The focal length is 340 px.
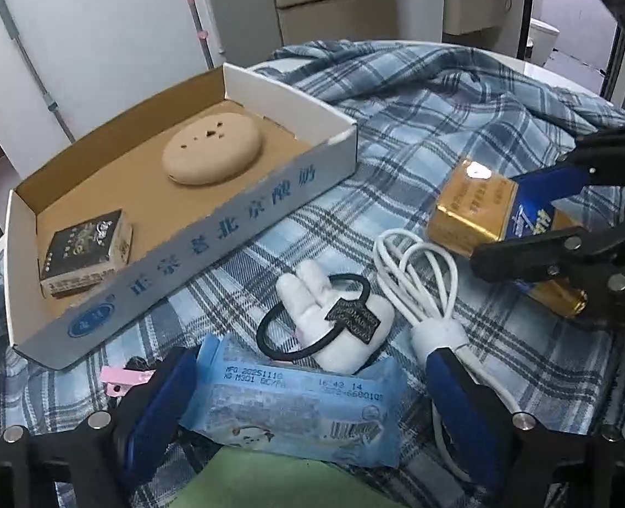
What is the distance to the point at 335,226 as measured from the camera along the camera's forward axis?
0.656 ft

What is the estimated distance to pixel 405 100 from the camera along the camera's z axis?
0.291 metres

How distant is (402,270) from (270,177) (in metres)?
0.083

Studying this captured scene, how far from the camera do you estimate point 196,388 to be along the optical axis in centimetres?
10.6

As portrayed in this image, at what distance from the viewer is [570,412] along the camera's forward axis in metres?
0.106

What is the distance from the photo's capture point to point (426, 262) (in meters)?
0.176

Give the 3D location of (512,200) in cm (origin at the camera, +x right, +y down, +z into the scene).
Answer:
(10.0, -2.7, 14.7)

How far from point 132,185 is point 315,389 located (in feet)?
0.755

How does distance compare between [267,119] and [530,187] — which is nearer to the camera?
[530,187]

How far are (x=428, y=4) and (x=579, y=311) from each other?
1645 millimetres

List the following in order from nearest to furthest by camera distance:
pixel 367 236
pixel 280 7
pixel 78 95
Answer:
pixel 367 236 < pixel 280 7 < pixel 78 95

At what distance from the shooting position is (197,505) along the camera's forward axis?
0.108 m

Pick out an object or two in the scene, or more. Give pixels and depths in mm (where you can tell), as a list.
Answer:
- pink clip (124, 377): 124 mm
- white cable (420, 285)
- cardboard tray (222, 213): 169 mm
- beige round cushion (212, 152): 235 mm
- light-blue tissue pack (300, 410): 100 mm
- white plush hair tie (338, 322)

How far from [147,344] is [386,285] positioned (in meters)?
0.129

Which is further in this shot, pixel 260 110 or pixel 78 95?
pixel 78 95

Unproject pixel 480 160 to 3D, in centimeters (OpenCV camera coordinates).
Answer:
(12.4, -6.9, 22.2)

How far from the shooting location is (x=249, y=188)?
0.171m

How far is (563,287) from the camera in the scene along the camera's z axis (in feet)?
0.393
